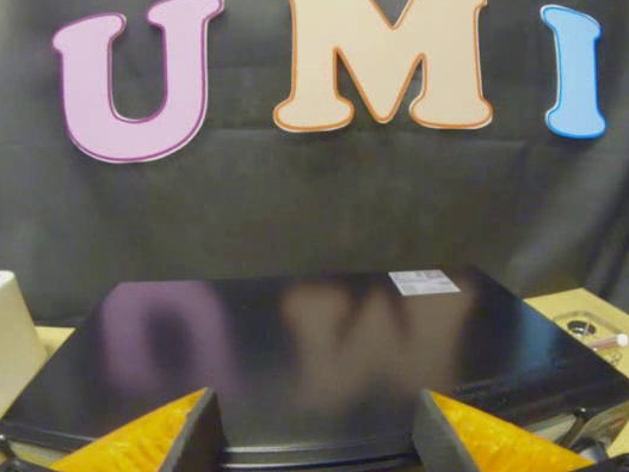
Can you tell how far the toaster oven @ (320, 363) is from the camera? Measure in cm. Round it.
20 cm
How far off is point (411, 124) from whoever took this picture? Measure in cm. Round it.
58 cm
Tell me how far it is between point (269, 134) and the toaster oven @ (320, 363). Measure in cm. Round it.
46 cm
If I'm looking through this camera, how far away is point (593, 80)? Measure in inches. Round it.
23 in
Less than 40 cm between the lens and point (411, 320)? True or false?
True
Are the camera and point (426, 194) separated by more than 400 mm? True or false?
True
